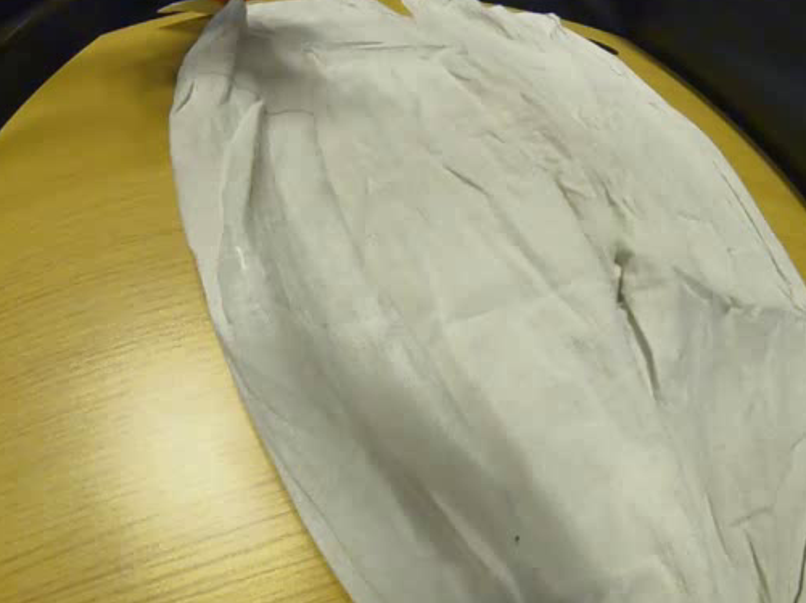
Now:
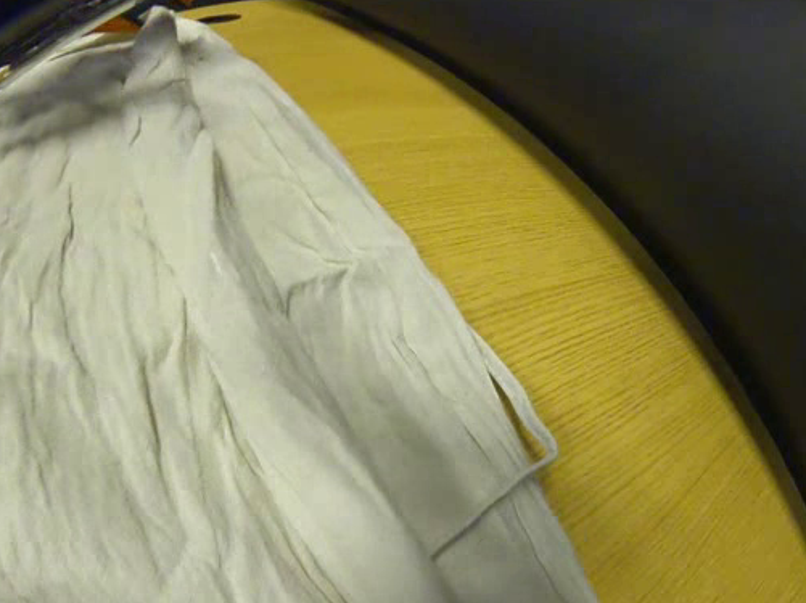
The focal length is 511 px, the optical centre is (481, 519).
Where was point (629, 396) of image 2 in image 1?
out of view
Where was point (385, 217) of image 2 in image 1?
out of view
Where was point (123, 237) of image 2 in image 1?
[713, 245]
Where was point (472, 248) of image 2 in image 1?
out of view
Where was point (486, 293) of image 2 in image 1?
out of view
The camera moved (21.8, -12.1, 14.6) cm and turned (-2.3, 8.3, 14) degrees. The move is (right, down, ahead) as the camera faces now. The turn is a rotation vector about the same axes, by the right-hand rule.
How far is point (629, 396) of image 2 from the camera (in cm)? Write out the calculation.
Match in image 1: out of view, so can't triangulate
Depth by eye ≈ 25.0 cm
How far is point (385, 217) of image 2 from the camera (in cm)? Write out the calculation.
Match in image 1: out of view, so can't triangulate
Depth by eye ≈ 21.1 cm
